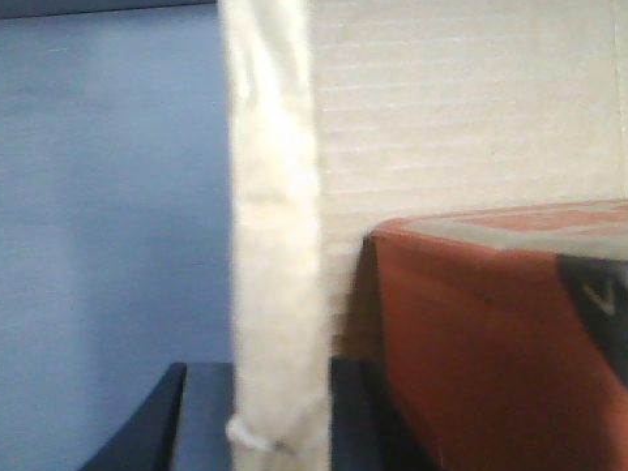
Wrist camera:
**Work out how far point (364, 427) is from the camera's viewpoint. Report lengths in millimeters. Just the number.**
90

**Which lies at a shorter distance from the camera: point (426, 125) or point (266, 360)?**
point (266, 360)

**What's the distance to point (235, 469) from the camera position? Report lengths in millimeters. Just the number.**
82

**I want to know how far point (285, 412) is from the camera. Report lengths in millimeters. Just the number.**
80

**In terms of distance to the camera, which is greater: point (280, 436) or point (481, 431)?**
point (481, 431)

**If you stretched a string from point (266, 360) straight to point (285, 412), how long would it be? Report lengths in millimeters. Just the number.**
7

